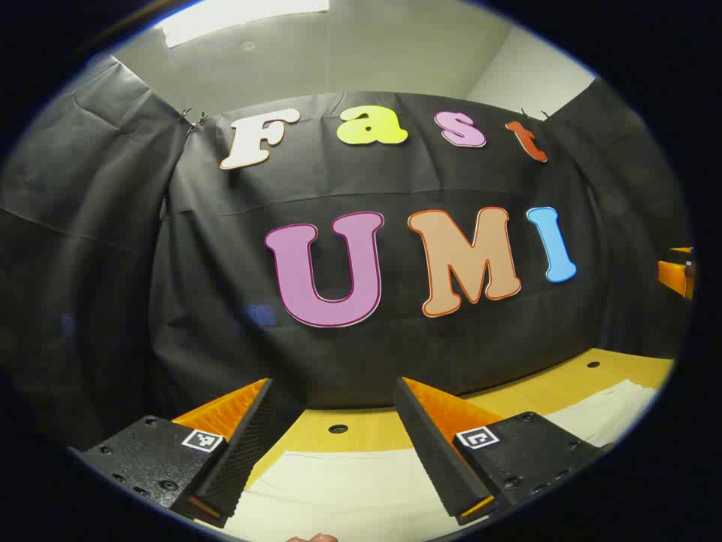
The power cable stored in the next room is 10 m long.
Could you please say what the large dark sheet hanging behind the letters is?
A black backdrop
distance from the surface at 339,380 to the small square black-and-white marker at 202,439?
63.4 cm
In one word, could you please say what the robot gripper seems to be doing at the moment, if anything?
Nothing
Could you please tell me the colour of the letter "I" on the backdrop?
Light blue
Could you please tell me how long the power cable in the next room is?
The power cable in the next room is 10 m long.
